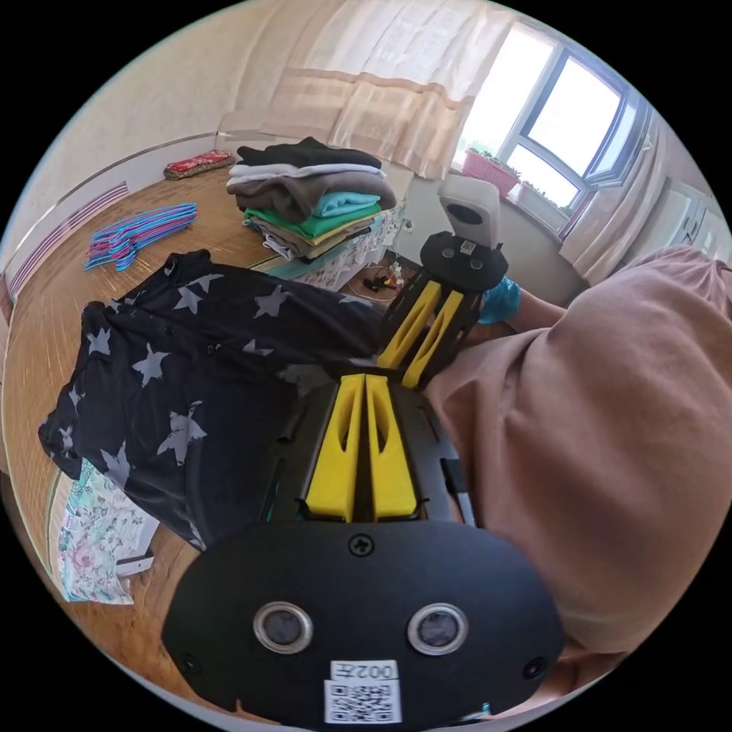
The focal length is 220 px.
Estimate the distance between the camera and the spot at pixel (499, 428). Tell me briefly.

20.4 cm, roughly.

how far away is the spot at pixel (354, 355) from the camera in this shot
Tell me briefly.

Around 40.6 cm.

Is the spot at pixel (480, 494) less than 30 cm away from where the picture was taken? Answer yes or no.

Yes.

